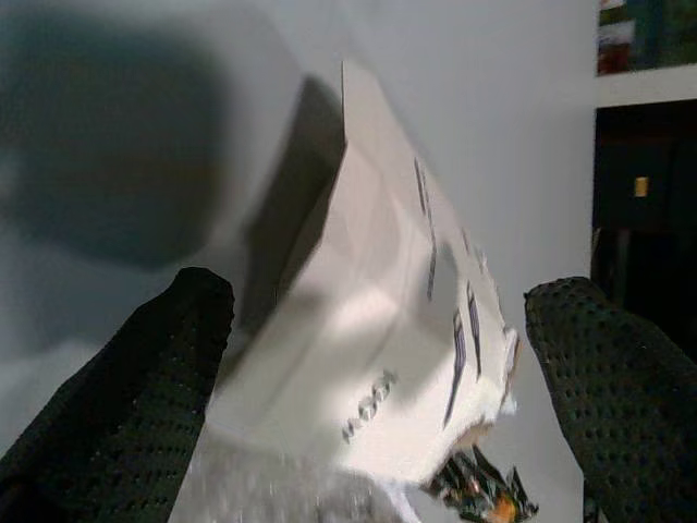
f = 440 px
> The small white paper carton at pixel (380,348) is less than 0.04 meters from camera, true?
no
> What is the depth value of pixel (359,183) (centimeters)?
approximately 9.7 centimeters
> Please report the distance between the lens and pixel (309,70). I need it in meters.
approximately 0.123 meters
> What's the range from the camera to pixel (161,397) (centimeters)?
approximately 6.8 centimeters
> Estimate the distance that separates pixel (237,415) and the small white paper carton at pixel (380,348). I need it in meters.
approximately 0.036 meters
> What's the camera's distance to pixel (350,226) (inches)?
approximately 3.6 inches
